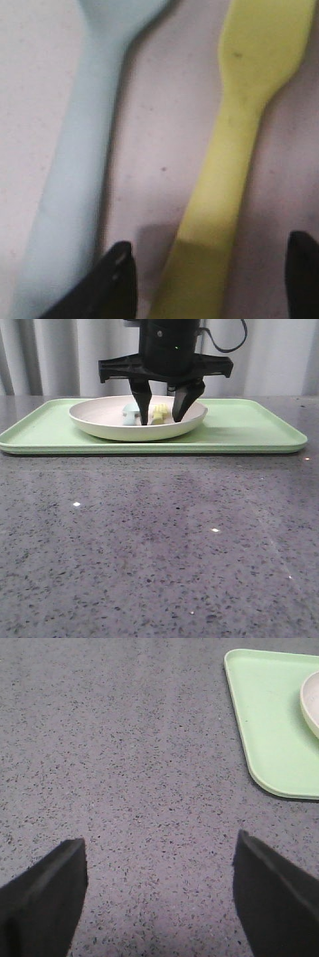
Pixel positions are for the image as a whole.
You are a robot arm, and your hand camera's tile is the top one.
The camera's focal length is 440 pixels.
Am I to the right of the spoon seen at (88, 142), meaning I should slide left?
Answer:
yes
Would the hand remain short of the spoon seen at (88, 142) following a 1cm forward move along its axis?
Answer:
yes
